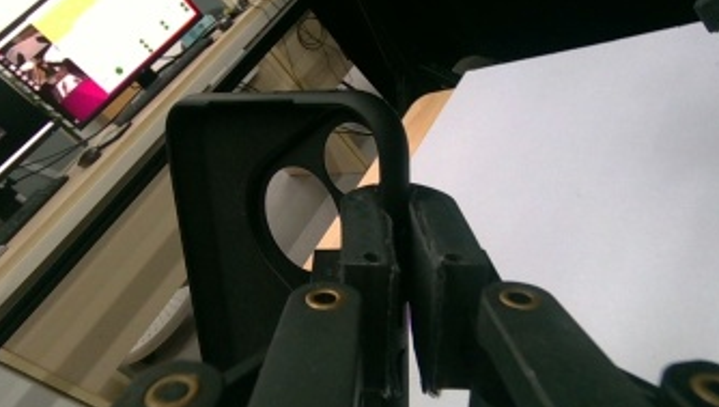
(1) How far does the surface at column 132, row 302 lie from the point of view of this shot? Report lengths in mm. Digits only.
Solution: 1369
(2) The surface at column 132, row 302 is how far from the surface at column 649, row 162? Report lengths in mm. Digits only.
Solution: 1385
(3) What's the depth to the surface at column 565, row 302? Report lengths in mm. Digits only.
Solution: 335
(4) Under 1000 millimetres from the camera, the surface at column 22, row 72? Answer yes or no.
Solution: no
(5) Compute the norm of the vector from the surface at column 22, row 72 to the surface at column 717, row 151. Report lengths in mm. Digits only.
Solution: 1766
(6) Now determine: the surface at column 717, row 151 or the surface at column 91, row 218, which is farther from the camera?
Solution: surface at column 91, row 218
